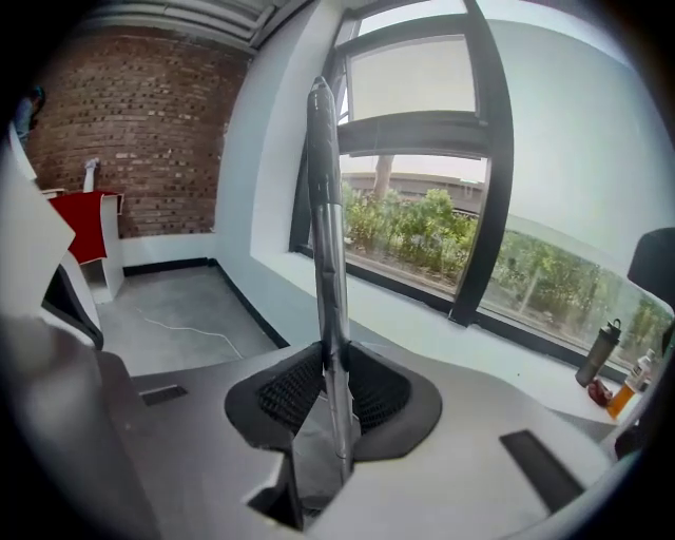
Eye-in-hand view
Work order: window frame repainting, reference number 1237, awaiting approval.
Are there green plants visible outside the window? Yes, there are.
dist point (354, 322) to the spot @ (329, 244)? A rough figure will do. 35 cm.
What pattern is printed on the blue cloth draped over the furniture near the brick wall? The covering near the brick wall is red, not blue.
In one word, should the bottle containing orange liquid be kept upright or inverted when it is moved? Upright
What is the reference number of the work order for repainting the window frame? Reference number 1237
